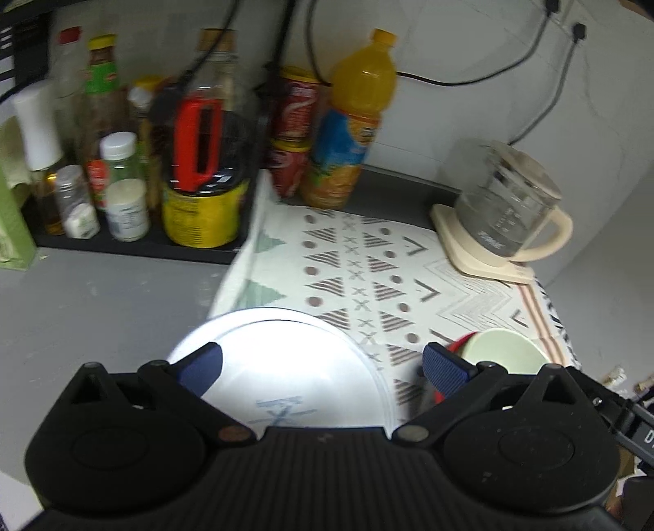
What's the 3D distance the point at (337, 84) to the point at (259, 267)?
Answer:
0.249 m.
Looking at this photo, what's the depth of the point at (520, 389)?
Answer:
0.080 m.
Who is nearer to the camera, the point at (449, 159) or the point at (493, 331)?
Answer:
The point at (493, 331).
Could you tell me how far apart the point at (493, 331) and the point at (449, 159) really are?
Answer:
0.373 m.
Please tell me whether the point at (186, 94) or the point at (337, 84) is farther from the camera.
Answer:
The point at (337, 84).
